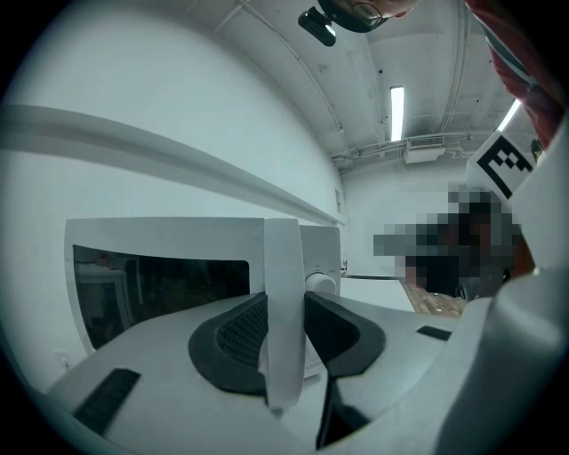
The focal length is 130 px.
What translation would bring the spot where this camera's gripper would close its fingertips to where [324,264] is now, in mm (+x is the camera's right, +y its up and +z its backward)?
(38, 7, -48)

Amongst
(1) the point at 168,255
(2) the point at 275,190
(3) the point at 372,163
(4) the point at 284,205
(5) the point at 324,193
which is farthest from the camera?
(3) the point at 372,163

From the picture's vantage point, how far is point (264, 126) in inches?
42.05

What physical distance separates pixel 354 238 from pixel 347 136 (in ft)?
8.246

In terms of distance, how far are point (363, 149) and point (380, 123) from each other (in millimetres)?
718

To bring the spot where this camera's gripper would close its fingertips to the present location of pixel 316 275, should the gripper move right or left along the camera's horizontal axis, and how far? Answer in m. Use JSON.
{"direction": "right", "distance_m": 0.027}

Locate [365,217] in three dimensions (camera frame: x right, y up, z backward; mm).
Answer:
(2082, 253, -3219)

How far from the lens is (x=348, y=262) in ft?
10.949

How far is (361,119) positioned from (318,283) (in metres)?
3.167

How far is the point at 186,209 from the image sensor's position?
2.214 feet

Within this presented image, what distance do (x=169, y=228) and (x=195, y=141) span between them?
78.3 cm

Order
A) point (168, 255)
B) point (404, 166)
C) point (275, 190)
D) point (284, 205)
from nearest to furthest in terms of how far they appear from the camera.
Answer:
point (168, 255) → point (275, 190) → point (284, 205) → point (404, 166)

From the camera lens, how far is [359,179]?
11.034ft

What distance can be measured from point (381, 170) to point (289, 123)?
2.965 m

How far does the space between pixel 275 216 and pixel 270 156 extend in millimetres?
568

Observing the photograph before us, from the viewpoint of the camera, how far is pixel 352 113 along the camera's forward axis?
6.183ft

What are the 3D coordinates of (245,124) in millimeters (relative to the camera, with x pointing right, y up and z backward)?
(-322, 810, -887)

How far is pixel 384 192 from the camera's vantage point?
2.961 metres

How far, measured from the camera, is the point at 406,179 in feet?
8.578

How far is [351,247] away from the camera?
3.353 m

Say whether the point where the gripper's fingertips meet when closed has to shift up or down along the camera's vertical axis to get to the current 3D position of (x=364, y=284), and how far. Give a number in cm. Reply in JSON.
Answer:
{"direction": "down", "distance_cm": 25.2}

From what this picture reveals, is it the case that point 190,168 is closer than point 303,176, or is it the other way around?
point 190,168

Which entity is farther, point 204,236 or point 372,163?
point 372,163

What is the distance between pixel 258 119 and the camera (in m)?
1.006

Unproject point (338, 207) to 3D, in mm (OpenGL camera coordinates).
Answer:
(1177, 443, -2920)

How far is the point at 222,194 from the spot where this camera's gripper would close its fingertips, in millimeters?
943
